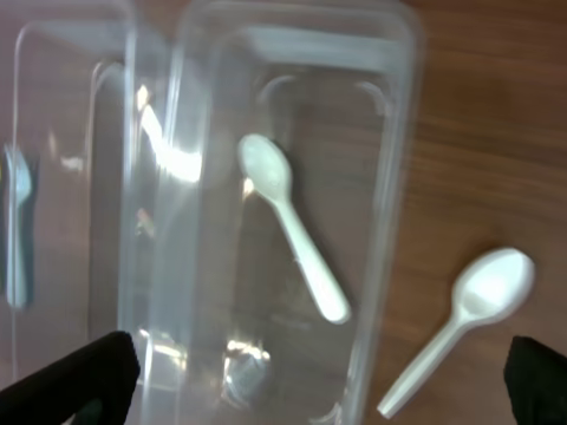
What is the current distance between the fingertips and the white plastic fork at column 20, row 181? (in cm) Format: JSON Answer: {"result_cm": 39.4}
Tell me how far the end effector's fingertips are from the spoon at column 265, row 165. (in cm) Format: JSON Answer: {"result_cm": 21.5}
